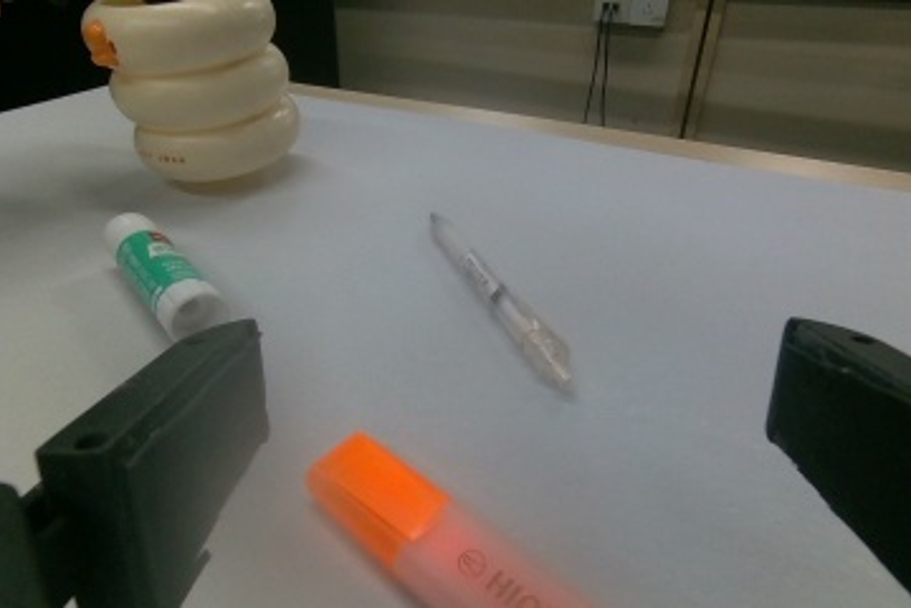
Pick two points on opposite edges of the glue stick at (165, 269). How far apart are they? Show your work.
Physical size ≈ 2.5 cm
Endpoints: (134, 291), (185, 257)
Size in the image = √((185 − 134)² + (291 − 257)²) = 61 px
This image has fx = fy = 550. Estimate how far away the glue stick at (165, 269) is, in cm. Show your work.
Depth = focal length × physical size ÷ size in the image = 550 × 2.5 ÷ 61 = 22.5 cm
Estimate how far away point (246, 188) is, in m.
0.35
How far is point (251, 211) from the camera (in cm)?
32.8
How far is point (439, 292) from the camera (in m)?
0.26
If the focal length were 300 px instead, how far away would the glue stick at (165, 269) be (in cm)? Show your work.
Depth = focal length × physical size ÷ size in the image = 300 × 2.5 ÷ 61 = 12.3 cm
